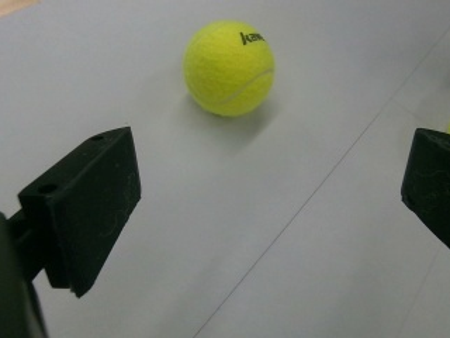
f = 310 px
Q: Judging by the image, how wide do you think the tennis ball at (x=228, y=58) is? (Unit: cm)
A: 6.1 cm
